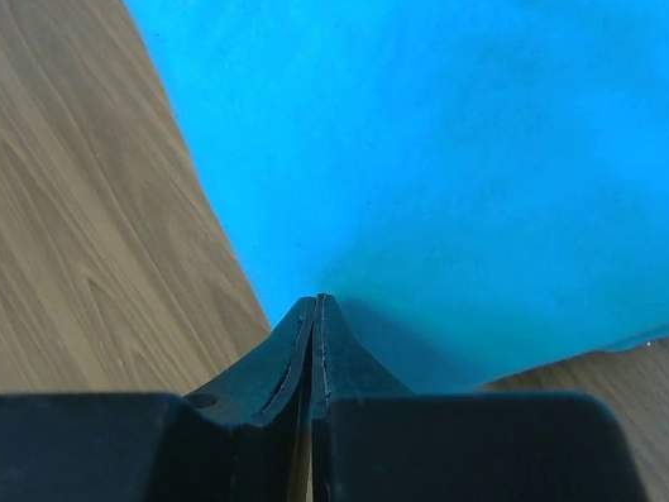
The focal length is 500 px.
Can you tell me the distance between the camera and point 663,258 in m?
0.124

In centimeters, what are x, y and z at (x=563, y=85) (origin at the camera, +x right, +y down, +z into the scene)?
(6.0, -4.3, 12.9)

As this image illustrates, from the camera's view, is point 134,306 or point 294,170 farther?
point 134,306

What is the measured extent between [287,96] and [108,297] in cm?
15.6

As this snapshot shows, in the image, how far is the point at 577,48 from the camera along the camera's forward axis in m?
0.127

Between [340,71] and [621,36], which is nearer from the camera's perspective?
[621,36]

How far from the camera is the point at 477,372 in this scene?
0.147m

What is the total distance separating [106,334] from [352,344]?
0.650 ft

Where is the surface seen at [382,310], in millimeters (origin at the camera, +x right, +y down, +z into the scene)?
(15, 18, 154)

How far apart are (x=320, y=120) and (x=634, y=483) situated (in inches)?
5.47

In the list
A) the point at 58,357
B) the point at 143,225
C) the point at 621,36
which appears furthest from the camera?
the point at 58,357

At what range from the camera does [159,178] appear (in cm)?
22.6

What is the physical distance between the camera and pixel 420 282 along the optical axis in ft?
0.491

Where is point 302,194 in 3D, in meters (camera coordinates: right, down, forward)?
(-0.010, -0.018, 0.162)

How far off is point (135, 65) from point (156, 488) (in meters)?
0.231

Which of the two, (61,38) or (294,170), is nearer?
(294,170)

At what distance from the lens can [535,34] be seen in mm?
130

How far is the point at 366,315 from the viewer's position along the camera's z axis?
156mm

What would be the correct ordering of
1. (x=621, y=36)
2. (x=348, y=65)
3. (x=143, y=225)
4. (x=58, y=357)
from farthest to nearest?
(x=58, y=357)
(x=143, y=225)
(x=348, y=65)
(x=621, y=36)

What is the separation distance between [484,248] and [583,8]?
6.7 cm

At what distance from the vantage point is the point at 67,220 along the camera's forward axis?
261 millimetres

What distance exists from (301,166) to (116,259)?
0.134 meters

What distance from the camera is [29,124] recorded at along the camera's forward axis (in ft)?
0.872
